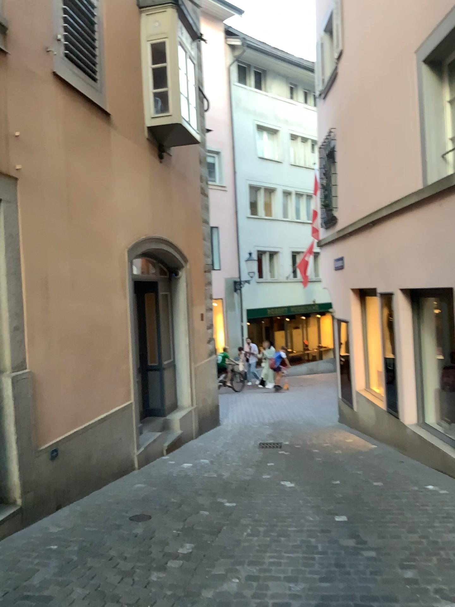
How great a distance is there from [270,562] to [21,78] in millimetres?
4154

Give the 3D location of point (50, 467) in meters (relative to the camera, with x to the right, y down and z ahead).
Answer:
(-1.52, 1.47, 4.38)

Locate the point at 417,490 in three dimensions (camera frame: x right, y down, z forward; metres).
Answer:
(1.81, 1.84, 4.82)

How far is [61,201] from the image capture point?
15.7 feet

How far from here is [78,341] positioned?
4.98 metres

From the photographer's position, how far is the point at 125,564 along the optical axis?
10.8ft

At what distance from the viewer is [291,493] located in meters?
4.84

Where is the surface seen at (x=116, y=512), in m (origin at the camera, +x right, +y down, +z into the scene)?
(-0.94, 1.83, 4.33)

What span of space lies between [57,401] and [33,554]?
4.64 ft

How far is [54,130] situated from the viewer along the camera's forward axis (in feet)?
15.5

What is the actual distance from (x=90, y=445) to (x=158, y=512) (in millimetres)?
1058

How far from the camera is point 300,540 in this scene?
144 inches

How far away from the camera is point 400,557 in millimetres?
3287

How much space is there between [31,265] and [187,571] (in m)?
2.67

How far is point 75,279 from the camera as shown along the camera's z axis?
16.4 ft

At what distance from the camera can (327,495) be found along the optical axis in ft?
15.5
